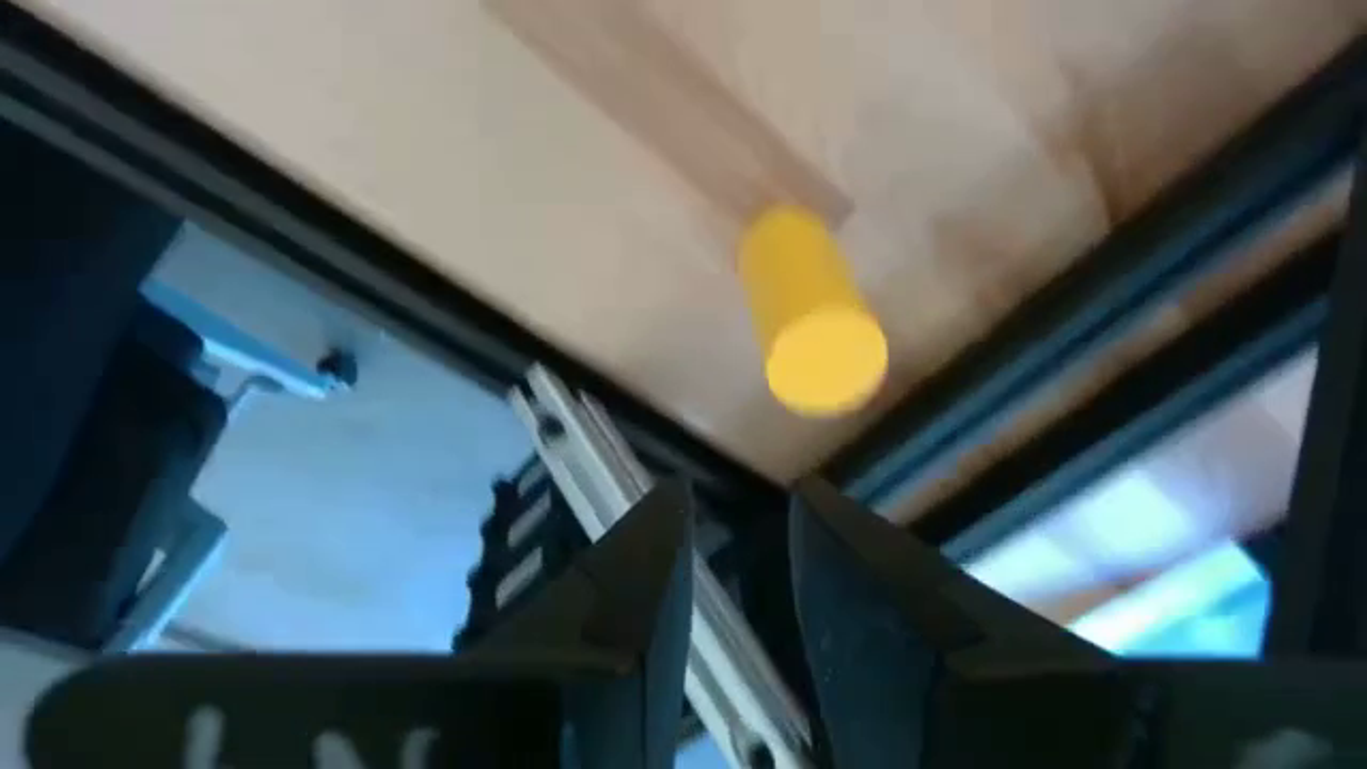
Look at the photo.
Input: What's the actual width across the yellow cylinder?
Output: 2.7 cm.
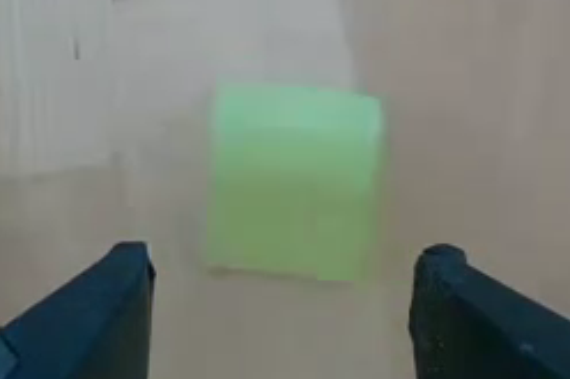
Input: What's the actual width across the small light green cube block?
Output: 3.2 cm.
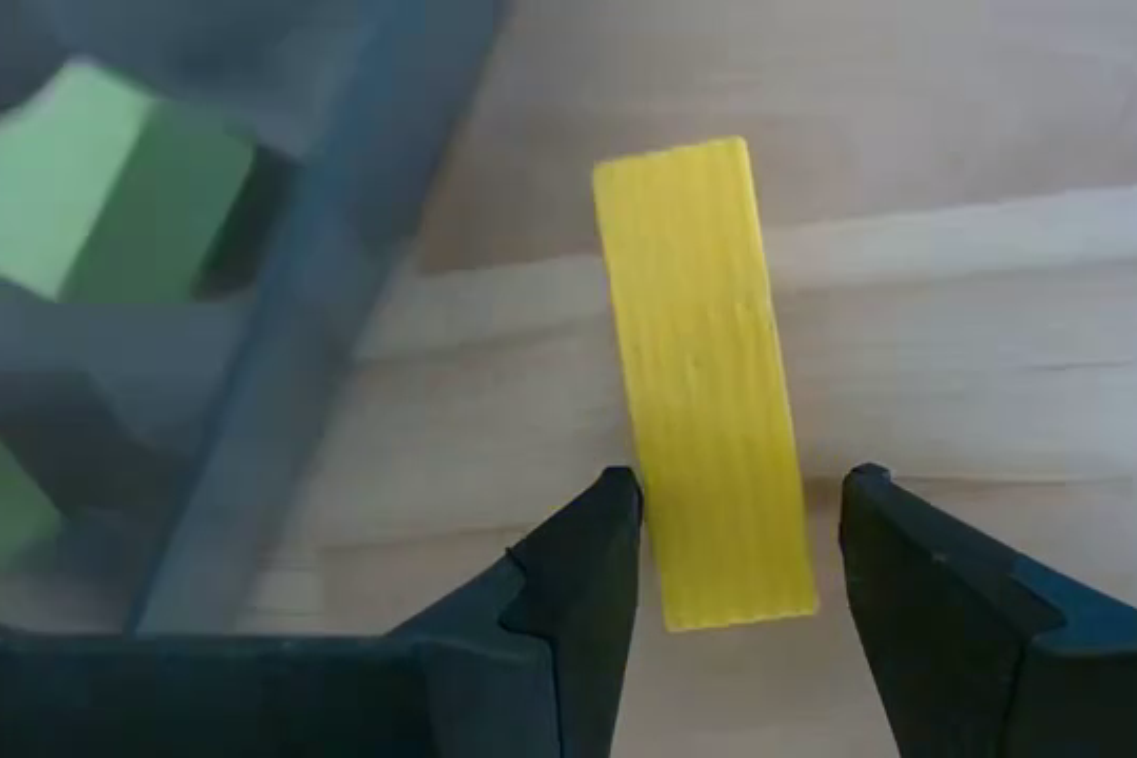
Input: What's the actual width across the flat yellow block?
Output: 2.4 cm.
